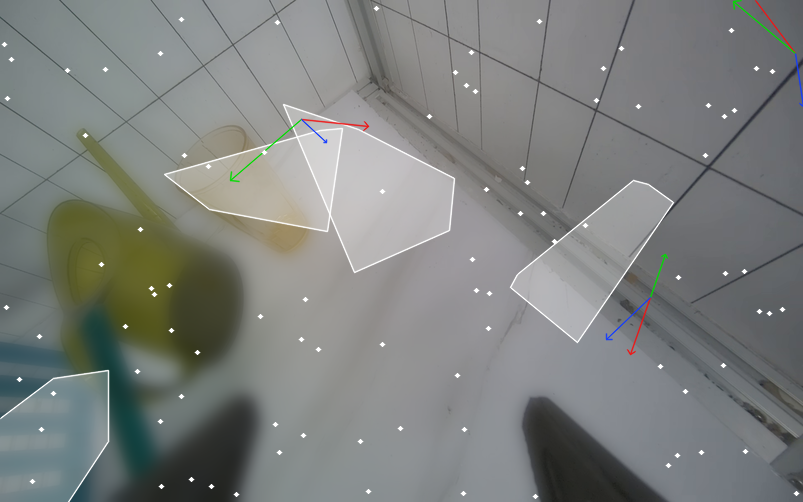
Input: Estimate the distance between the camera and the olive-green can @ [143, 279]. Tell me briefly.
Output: The camera is 0.267 metres from the olive-green can @ [143, 279].
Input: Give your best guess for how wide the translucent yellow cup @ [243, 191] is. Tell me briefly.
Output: I'd say 0.073 metres.
